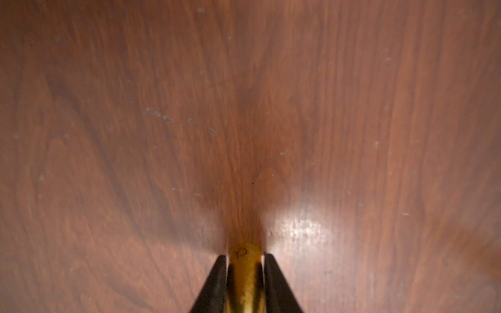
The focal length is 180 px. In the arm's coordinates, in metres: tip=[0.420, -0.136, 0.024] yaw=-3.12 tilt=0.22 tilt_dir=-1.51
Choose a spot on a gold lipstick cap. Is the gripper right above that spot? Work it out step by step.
Gold lipstick cap: at (245, 271)
Where the gripper would land: (246, 260)
Gap right in the image ≈ 0.000 m
Gap up in the image ≈ 0.006 m, after correcting for the viewing angle (in raw pixels, the point is below the landing spot)
Image right, in the arm's axes = (cos(yaw), sin(yaw)) = (cos(-3.12), sin(-3.12)) = (-1.000, -0.022)
Image up, in the arm's axes = (-sin(yaw), cos(yaw)) = (0.022, -1.000)
Move = gap right * image right + gap up * image up = 0.000 * (-1.000, -0.022) + 0.006 * (0.022, -1.000) = (0.000, -0.006) m
Goal = tip + move = (0.420, -0.136) + (0.000, -0.006) = (0.420, -0.142) m
Length of the move = sqrt(0.000^2 + (-0.006)^2) = 0.006 m
Lined up (within 0.02 m)? 0.006 < 0.02, so yes
